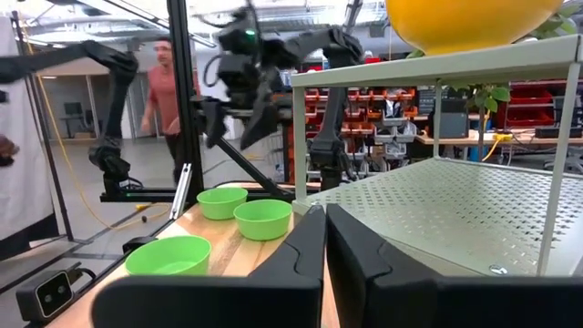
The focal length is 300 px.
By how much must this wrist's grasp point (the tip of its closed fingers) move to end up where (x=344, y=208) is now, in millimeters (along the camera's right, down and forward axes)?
(43, 25, 195)

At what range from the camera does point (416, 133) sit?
2689 millimetres

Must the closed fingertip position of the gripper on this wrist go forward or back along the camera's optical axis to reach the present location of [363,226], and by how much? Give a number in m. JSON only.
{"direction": "back", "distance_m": 0.025}

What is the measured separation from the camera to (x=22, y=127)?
86.43 inches

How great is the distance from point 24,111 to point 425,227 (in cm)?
293.2

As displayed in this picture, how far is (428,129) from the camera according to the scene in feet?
8.998

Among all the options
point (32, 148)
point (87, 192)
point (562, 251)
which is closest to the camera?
point (562, 251)

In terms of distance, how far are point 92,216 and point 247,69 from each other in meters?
3.469

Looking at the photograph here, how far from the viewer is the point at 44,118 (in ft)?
7.549

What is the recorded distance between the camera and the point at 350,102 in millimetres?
2689

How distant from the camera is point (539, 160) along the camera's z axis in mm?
2696

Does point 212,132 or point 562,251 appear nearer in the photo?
point 562,251

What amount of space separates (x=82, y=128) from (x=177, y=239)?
4390 mm

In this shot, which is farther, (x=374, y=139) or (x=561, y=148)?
(x=374, y=139)

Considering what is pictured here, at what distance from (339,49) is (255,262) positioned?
0.542m

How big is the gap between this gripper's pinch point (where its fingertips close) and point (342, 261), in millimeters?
32

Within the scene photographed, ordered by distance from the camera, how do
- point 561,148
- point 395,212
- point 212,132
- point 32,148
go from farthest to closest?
point 32,148 → point 212,132 → point 395,212 → point 561,148

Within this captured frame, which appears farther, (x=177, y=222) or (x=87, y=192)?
(x=87, y=192)

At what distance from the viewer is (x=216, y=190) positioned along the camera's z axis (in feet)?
2.510

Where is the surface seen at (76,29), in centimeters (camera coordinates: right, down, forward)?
(-325.7, -204.7, 438.9)

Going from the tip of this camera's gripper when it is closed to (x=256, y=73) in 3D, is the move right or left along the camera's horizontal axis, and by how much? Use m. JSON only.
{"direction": "left", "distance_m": 0.070}

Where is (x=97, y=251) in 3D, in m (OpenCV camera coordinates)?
(-1.648, 0.718, 2.450)

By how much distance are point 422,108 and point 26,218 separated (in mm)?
3470

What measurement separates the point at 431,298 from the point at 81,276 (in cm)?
55.7

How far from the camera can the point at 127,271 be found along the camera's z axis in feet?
1.400

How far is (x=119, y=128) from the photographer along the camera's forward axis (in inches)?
32.26

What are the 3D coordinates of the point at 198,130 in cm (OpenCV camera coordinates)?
(-25.6, -9.4, 79.2)
